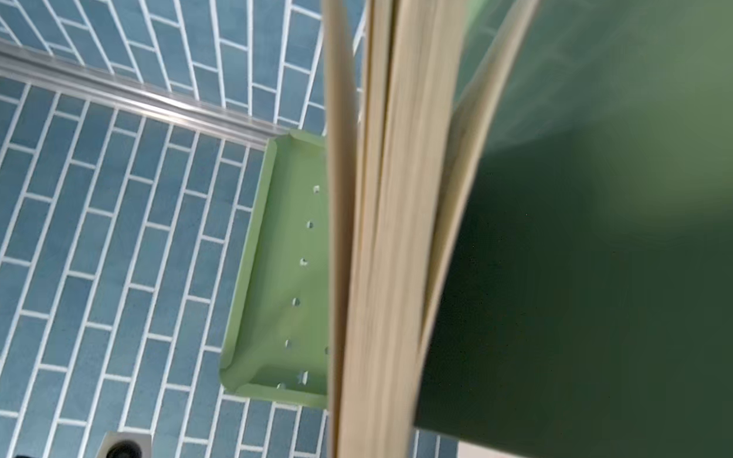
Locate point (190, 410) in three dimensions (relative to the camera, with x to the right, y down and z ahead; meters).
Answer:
(-0.259, 0.252, 0.551)

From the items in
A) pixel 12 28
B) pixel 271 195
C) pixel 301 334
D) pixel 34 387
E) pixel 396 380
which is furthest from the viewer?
pixel 12 28

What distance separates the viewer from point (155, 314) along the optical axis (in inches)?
22.58

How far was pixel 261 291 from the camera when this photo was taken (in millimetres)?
290

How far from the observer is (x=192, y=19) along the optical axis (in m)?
0.497

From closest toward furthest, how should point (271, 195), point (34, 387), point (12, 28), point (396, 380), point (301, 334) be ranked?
point (396, 380) → point (301, 334) → point (271, 195) → point (34, 387) → point (12, 28)

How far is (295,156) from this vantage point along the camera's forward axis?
0.334m

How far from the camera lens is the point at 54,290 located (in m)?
0.546

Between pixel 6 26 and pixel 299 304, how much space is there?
0.594 meters

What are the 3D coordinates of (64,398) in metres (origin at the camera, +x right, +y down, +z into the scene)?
(-0.417, 0.219, 0.512)

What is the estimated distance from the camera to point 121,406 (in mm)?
528

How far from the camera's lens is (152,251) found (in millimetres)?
598

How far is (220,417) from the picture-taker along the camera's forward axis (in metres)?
0.559

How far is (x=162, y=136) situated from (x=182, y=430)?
1.404 ft

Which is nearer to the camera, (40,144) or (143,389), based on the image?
(143,389)

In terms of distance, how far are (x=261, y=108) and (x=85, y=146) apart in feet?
0.891

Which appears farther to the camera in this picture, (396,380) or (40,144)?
(40,144)

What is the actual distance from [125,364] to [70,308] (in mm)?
107

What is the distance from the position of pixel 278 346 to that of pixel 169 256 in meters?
0.401

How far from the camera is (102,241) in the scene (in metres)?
0.581

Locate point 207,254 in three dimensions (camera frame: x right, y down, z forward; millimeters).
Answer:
(-251, 42, 619)

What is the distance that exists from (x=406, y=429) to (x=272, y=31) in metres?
0.511
